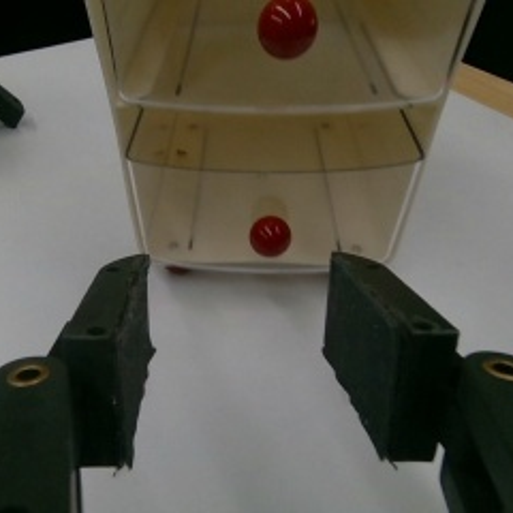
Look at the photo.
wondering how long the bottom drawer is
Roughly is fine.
124 millimetres

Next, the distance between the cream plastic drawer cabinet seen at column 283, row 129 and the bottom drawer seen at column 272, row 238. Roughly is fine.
50 millimetres

